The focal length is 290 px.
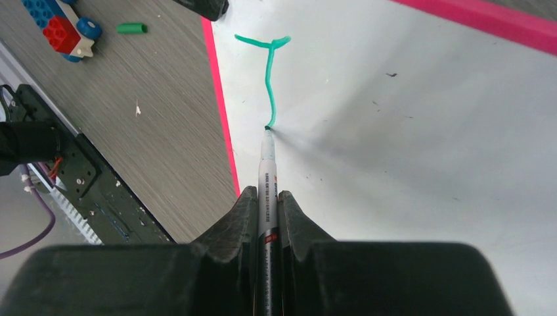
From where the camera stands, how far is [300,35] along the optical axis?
0.117 meters

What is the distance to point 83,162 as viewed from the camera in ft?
1.410

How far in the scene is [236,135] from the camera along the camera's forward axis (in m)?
0.216

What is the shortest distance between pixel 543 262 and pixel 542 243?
0.018 meters

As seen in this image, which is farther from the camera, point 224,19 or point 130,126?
point 130,126

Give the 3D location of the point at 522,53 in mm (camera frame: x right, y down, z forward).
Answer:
(70, -31, 80)

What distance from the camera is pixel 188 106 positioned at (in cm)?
37.0

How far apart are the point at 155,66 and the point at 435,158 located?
1.191 feet

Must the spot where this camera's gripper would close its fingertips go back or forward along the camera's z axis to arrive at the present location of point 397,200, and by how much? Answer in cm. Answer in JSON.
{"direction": "forward", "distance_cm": 2.2}

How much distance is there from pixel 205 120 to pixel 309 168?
0.212m

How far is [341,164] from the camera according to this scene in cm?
17.3

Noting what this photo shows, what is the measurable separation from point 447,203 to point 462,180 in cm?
2.2

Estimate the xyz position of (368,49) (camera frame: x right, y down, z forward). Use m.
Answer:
(0.034, -0.042, 0.105)

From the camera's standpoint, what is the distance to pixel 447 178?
0.135m

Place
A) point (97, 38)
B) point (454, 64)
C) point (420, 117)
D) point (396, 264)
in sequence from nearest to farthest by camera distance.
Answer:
point (396, 264)
point (454, 64)
point (420, 117)
point (97, 38)

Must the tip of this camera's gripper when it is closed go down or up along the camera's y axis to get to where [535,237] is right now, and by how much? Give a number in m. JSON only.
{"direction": "down", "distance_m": 0.018}

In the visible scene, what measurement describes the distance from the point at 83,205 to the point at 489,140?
0.525 metres

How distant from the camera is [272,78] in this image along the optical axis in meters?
0.146

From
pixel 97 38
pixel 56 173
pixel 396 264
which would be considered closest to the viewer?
pixel 396 264

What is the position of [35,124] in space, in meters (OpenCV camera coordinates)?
(-0.354, -0.055, 0.414)

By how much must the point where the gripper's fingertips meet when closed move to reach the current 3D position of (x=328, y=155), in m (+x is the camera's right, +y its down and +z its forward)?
(0.035, -0.022, 0.024)

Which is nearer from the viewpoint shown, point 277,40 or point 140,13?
point 277,40

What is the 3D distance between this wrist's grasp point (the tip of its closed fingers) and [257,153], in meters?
0.075

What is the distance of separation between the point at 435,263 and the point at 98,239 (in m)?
0.528

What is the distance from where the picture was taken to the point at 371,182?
0.171 m

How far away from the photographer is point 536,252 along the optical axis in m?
0.140

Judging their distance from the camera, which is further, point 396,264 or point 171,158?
point 171,158
